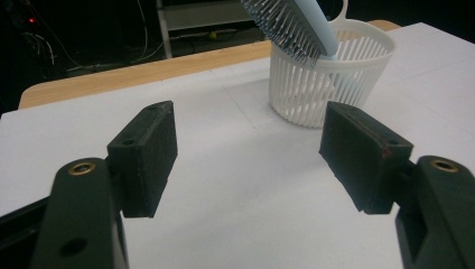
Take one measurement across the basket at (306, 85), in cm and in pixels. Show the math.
Physical size ≈ 15.8 cm
Edges: (270, 103), (385, 34)
Size in pixels = √((385 - 270)² + (103 - 34)²) = 134 px
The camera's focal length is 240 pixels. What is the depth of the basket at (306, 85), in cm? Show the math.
Depth = focal length × physical size / size in pixels = 240 × 15.8 / 134 = 28.3 cm
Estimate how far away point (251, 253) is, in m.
0.195
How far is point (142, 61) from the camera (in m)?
1.685
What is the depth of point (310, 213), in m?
0.222
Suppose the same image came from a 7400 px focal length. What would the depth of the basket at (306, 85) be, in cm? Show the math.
Depth = focal length × physical size / size in pixels = 7400 × 15.8 / 134 = 872.5 cm
